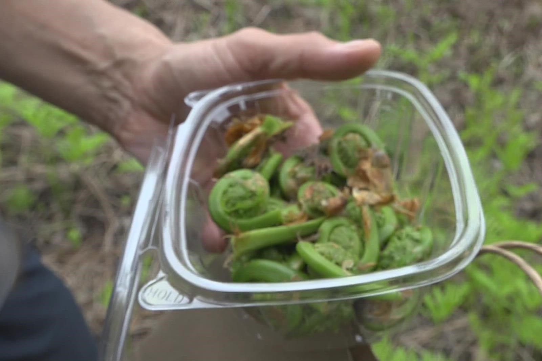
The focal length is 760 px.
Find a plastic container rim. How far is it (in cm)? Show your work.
Location: (452, 160)
Edge pixels: (163, 202), (478, 194)
Size in pixels = sqrt((478 - 163)^2 + (202 - 194)^2) = 315 px
Actual size ≈ 12.1 cm
Distance = focal length * actual size / size in pixels = 760 * 12.1 / 315 = 29.2 cm
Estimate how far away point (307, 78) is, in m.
0.362
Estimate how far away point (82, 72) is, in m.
0.399
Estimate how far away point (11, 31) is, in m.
0.373
